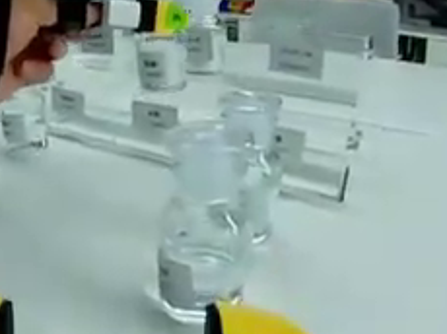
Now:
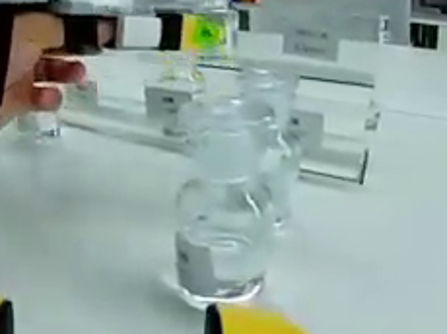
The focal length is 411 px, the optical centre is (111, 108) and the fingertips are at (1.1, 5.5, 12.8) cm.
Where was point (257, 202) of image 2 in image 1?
[236, 221]
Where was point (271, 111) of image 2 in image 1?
[251, 137]
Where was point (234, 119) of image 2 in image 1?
[216, 144]
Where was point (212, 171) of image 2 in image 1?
[193, 192]
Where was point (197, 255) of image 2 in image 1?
[177, 271]
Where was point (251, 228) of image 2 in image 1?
[231, 244]
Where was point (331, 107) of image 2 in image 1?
[314, 122]
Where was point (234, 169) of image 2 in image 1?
[214, 191]
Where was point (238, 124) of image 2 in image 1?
[219, 149]
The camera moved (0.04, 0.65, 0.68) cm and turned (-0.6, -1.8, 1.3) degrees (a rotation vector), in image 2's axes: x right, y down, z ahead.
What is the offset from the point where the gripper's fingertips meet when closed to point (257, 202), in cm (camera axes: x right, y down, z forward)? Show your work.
In image 1: (236, 221)
Lens distortion: too large to triangulate
Estimated depth ≈ 16.0 cm
Right of the camera ≈ 6.1 cm
Down from the camera ≈ 3.9 cm
Offset = (right, down, depth) − fingertips = (6.1, 3.9, 16.0) − (1.1, 5.5, 12.8) = (5.0, -1.6, 3.2) cm
Would closing now pinch that exact spot? no
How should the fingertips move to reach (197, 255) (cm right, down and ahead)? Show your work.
In image 1: (177, 271)
Lens distortion: significant, but it mostly cancels in the depth
Without the rotation = (177, 271) rotated by (0.6, 1.8, -1.3) degrees = (194, 265)
Disparity in y = 265 − 255 = 10 px
Pixels from centre = 265 − 108 = 157 px
Depth = (focal length × move down − pixels from centre × move ahead) ÷ disparity = (411 × 0.65 − 157 × 0.68) ÷ 10 = (267.15 − 106.76) ÷ 10 = 160.39 ÷ 10 = 16.0 cm
Right of the camera ≈ 3.6 cm
Down from the camera ≈ 6.1 cm
Offset = (right, down, depth) − fingertips = (3.6, 6.1, 16.0) − (1.1, 5.5, 12.8) = (2.5, 0.6, 3.2) cm
Would closing now pinch that exact spot? no
